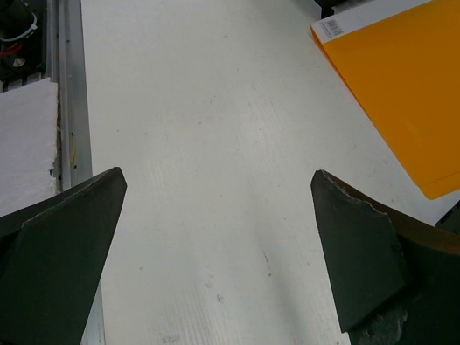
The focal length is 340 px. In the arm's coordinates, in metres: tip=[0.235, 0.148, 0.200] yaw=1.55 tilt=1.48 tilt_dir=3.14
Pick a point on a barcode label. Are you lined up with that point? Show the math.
Barcode label: at (331, 28)
Going straight down, the gripper lands at: (255, 275)
Gap right in the picture ≈ 0.105 m
Gap up in the picture ≈ 0.285 m
Picture right, in the arm's axes = (cos(yaw), sin(yaw)) = (cos(1.55), sin(1.55)) = (0.021, 1.000)
Picture up, in the arm's axes = (-sin(yaw), cos(yaw)) = (-1.000, 0.021)
Move = gap right × picture right + gap up × picture up = 0.105 × (0.021, 1.000) + 0.285 × (-1.000, 0.021) = (-0.283, 0.111) m
Goal = tip + move = (0.235, 0.148) + (-0.283, 0.111) = (-0.048, 0.259) m
Length of the move = √((-0.283)² + 0.111²) = 0.304 m
Lined up (within 0.02 m)? 0.304 ≥ 0.02, so no
